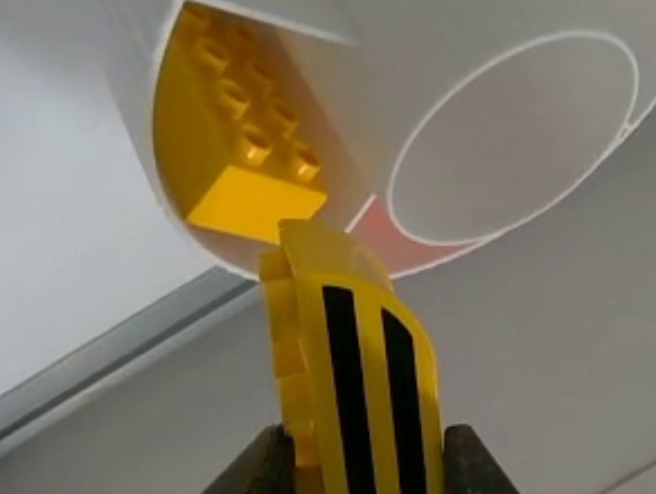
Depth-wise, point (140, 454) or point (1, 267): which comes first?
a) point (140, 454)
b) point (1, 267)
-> b) point (1, 267)
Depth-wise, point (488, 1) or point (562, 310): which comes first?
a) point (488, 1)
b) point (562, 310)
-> a) point (488, 1)
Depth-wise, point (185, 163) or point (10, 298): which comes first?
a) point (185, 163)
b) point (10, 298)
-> a) point (185, 163)
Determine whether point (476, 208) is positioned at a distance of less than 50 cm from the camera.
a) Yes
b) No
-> a) Yes
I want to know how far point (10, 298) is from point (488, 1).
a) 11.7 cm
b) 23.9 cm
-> b) 23.9 cm
